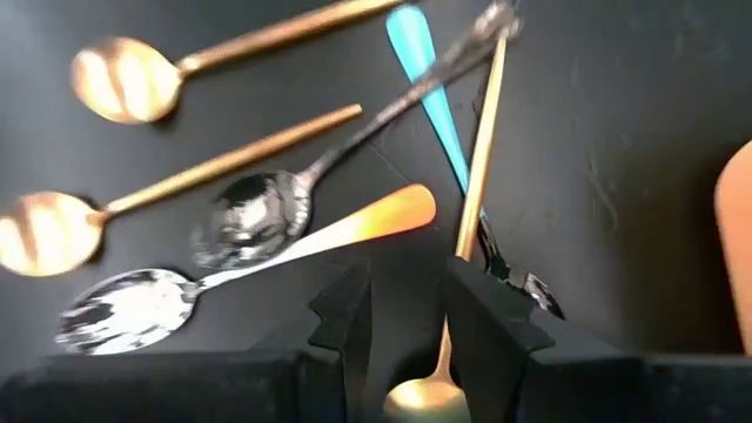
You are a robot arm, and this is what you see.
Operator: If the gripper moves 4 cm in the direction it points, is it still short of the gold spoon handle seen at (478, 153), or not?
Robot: Yes.
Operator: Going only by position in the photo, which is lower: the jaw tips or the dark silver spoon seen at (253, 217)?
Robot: The jaw tips.
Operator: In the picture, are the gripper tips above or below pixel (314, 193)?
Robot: Below.
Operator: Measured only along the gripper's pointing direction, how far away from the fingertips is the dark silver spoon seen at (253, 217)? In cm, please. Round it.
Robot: About 6 cm.
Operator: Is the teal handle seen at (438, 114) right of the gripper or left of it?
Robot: Right.
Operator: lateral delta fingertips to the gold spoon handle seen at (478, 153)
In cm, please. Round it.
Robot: 3 cm right.
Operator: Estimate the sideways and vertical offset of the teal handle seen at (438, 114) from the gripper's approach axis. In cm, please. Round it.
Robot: 2 cm right, then 4 cm up.
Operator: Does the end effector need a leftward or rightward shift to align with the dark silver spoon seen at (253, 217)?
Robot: Left.
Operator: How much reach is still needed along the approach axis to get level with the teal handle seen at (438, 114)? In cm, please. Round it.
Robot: About 7 cm.
